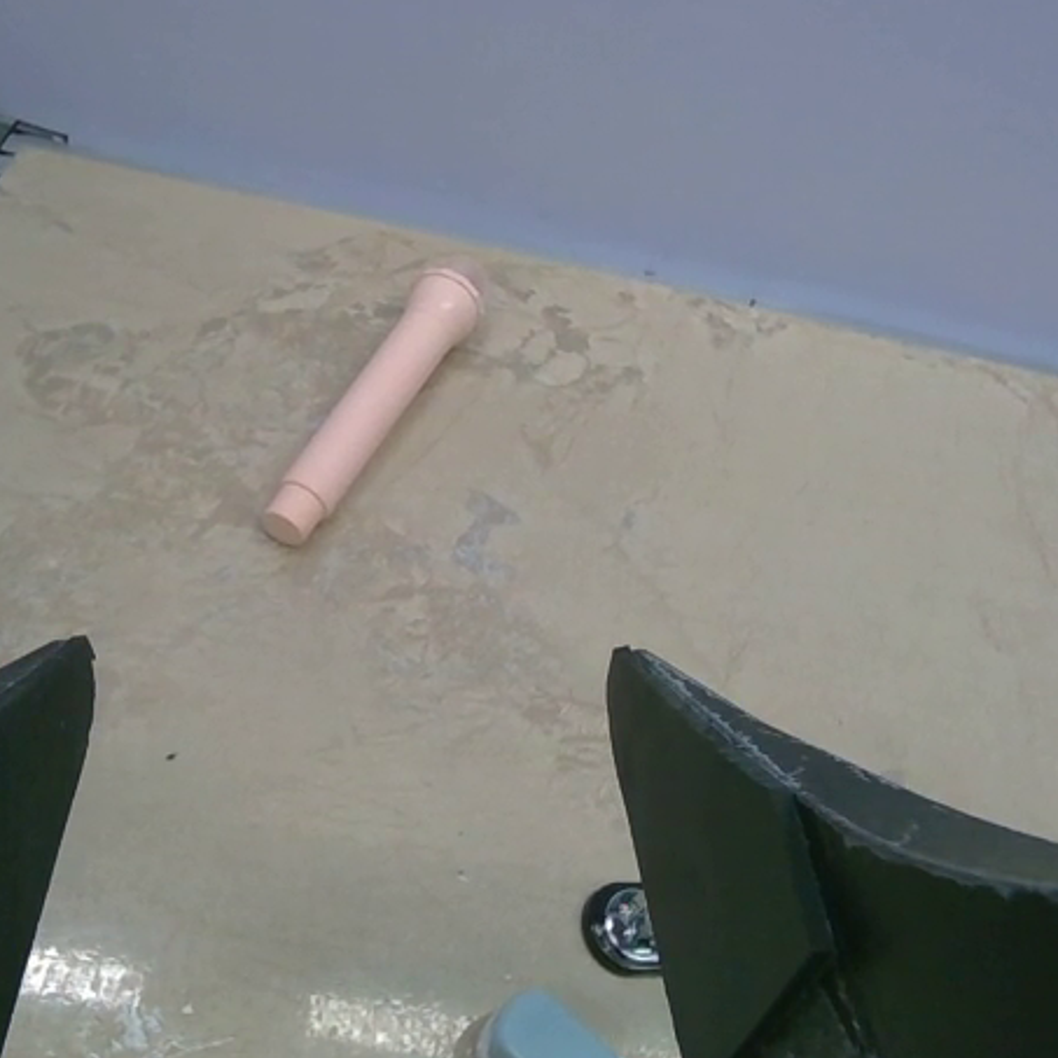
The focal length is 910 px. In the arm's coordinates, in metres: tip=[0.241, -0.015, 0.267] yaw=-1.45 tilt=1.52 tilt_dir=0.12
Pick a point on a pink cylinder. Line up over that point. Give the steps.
Pink cylinder: pixel (444, 304)
Where the gripper would land: (267, 995)
Gap right in the picture ≈ 0.071 m
Gap up in the picture ≈ 0.371 m
Picture right, in the arm's axes = (cos(yaw), sin(yaw)) = (cos(-1.45), sin(-1.45)) = (0.121, -0.993)
Picture up, in the arm's axes = (-sin(yaw), cos(yaw)) = (0.993, 0.121)
Move = gap right × picture right + gap up × picture up = 0.071 × (0.121, -0.993) + 0.371 × (0.993, 0.121) = (0.377, -0.026) m
Goal = tip + move = (0.241, -0.015) + (0.377, -0.026) = (0.618, -0.041) m
Distance to move = √(0.377² + (-0.026)²) = 0.378 m
Lined up to begin with (within 0.02 m)? 0.378 ≥ 0.02, so no
